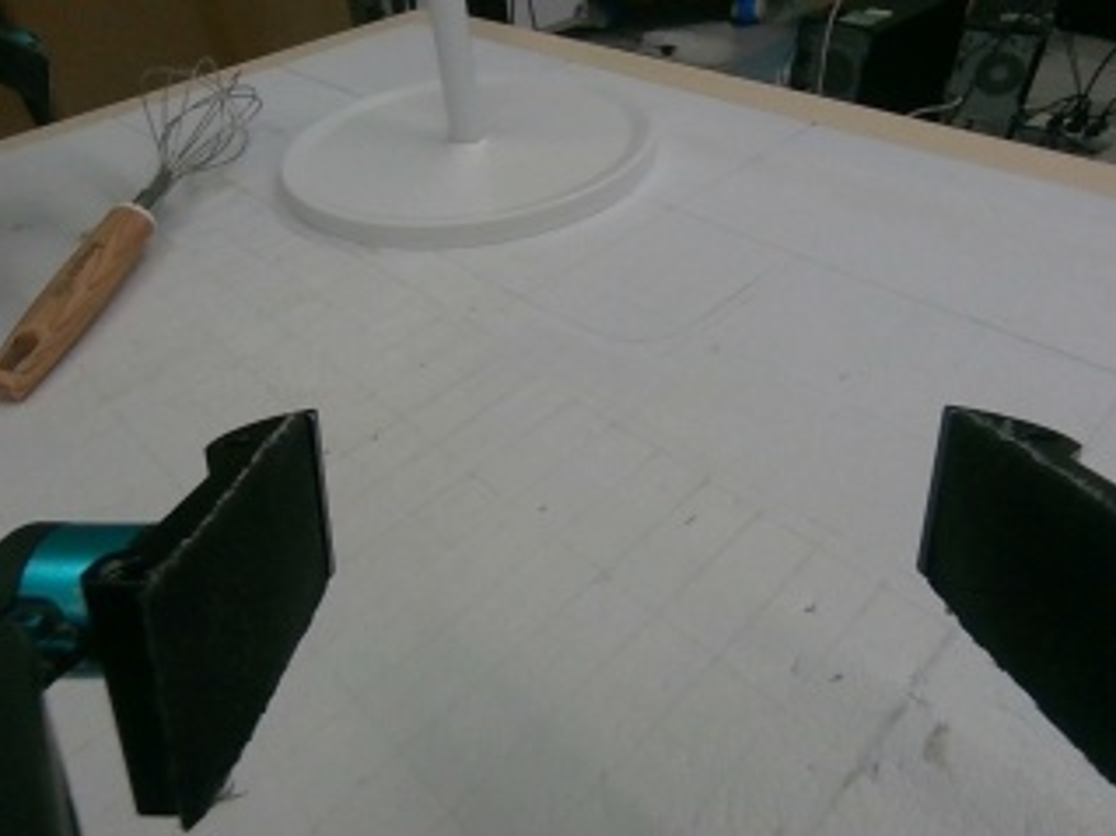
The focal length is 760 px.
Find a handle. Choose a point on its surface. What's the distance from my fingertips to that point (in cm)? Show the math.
Where the fingertips would meet: at (604, 463), depth ≈ 11.2 cm
Handle: at (75, 299), depth ≈ 32.5 cm
Ahead = object depth − fingertip depth = 32.5 − 11.2 = 21.3 cm
Right of the fingertips ≈ -21.1 cm
Down from the fingertips ≈ -5.8 cm
Straight-line distance = √(ahead² + right² + down²) = √(21.3² + (-21.1)² + (-5.8)²) = 30.5 cm
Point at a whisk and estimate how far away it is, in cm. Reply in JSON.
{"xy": [204, 106], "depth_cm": 54.1}
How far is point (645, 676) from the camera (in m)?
0.190
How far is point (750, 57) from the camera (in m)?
2.032
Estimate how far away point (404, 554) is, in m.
0.226
